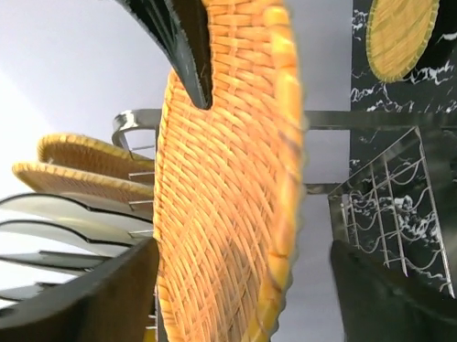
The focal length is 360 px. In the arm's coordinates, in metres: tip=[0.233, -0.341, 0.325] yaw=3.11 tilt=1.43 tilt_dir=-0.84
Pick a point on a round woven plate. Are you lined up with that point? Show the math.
Round woven plate: pixel (228, 187)
Where the gripper would land if it went straight down: (248, 247)
Error right in the picture ≈ -0.013 m
Error up in the picture ≈ 0.025 m
Picture right, in the arm's axes = (cos(yaw), sin(yaw)) = (cos(3.11), sin(3.11)) = (-1.000, 0.032)
Picture up, in the arm's axes = (-sin(yaw), cos(yaw)) = (-0.032, -1.000)
Move = error right × picture right + error up × picture up = -0.013 × (-1.000, 0.032) + 0.025 × (-0.032, -1.000) = (0.012, -0.025) m
Target = tip + move = (0.233, -0.341) + (0.012, -0.025) = (0.245, -0.366) m
Distance to move = √(0.012² + (-0.025)²) = 0.028 m
Lined up (within 0.02 m)? 0.028 ≥ 0.02, so no
